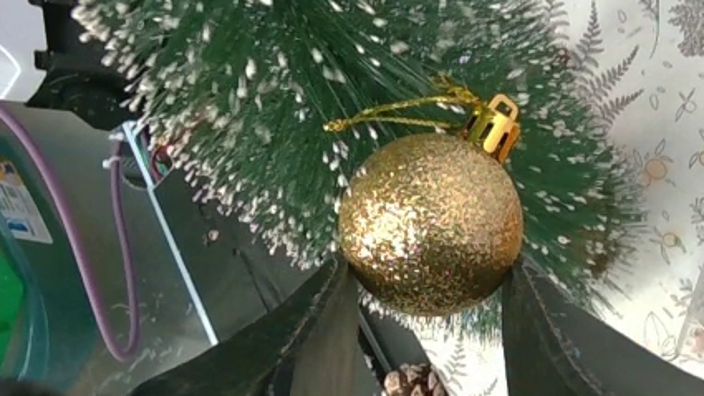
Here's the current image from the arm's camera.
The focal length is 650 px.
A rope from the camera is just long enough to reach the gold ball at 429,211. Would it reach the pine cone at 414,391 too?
No.

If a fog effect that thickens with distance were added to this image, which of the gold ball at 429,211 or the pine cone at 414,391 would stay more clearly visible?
The gold ball.

